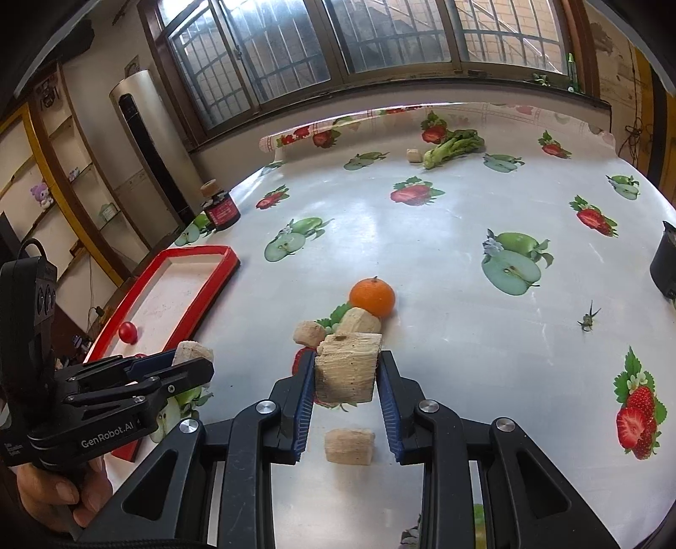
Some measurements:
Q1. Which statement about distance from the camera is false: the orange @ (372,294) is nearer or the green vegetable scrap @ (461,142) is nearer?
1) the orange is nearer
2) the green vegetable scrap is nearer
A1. 2)

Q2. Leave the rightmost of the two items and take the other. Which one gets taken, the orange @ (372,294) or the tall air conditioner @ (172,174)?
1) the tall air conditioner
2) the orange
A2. 1)

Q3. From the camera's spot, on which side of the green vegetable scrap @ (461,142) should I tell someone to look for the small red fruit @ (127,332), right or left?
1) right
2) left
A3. 2)

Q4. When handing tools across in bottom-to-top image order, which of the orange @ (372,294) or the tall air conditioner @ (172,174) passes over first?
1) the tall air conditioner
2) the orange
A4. 2)

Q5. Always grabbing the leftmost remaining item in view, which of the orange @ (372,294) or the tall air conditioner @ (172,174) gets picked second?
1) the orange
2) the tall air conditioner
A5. 1)

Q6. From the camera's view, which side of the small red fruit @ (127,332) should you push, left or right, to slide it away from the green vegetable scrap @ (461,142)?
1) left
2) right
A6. 2)

